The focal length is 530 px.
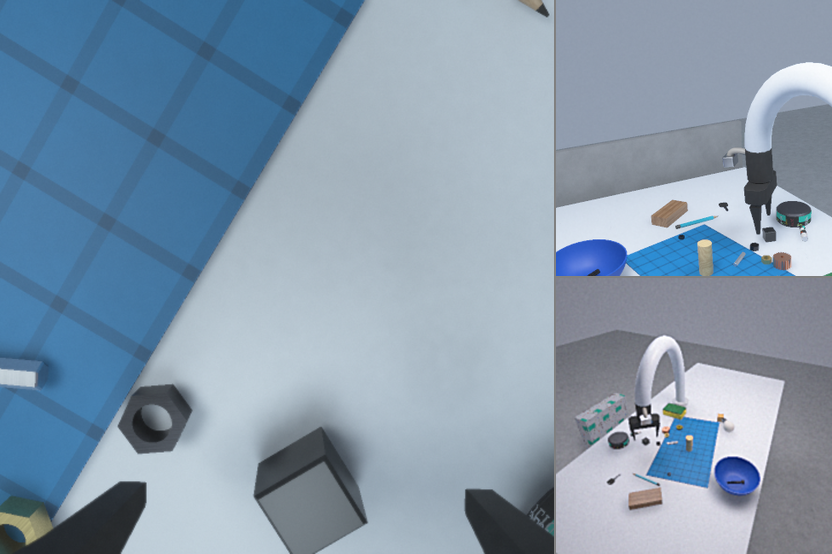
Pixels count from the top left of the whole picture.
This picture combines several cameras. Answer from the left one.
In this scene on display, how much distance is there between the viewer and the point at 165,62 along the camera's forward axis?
6.64 inches

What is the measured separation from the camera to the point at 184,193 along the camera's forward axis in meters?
0.172

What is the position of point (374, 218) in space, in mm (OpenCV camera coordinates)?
(32, -19, 173)

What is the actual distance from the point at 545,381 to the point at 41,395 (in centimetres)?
16.9

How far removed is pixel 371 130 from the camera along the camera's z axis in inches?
6.72

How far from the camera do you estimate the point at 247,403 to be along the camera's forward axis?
0.180 meters

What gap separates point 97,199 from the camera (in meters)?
0.173

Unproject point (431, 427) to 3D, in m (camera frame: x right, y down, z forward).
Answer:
(0.053, 0.051, 0.179)

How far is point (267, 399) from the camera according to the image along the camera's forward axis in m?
0.180

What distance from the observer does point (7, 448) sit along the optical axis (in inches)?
7.15

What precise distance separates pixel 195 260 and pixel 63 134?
5.7cm

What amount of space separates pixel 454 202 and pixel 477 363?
0.054 m

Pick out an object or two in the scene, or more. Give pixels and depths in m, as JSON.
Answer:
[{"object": "block", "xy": [309, 494], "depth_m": 0.156}, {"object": "nut", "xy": [146, 434], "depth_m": 0.176}]

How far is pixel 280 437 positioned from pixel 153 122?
0.365 ft

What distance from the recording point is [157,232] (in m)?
0.174
